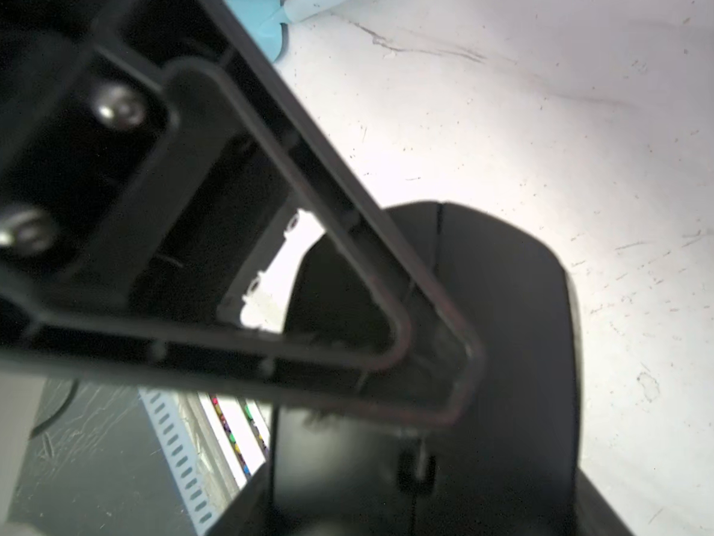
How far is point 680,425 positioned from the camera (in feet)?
0.74

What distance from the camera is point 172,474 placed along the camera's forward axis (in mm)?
444

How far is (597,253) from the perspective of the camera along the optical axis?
0.801 ft

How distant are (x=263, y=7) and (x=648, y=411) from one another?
414 millimetres

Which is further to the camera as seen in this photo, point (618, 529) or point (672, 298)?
point (672, 298)

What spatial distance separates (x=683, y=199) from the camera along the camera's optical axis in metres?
0.22

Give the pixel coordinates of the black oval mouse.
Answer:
[501, 333]

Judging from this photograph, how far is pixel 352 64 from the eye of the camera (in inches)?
13.01

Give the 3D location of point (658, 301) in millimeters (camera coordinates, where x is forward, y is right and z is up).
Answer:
(228, 186, -19)

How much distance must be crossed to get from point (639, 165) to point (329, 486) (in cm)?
25.9

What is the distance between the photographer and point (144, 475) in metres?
0.47

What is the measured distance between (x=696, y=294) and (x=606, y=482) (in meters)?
0.12

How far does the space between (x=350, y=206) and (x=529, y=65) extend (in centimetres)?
25.8

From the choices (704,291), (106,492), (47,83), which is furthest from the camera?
(106,492)

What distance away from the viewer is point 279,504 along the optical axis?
3.04 inches

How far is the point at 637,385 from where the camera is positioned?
0.773 feet

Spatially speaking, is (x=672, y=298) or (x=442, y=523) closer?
(x=442, y=523)

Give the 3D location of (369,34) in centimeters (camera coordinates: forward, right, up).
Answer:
(32.2, 1.1, 17.7)
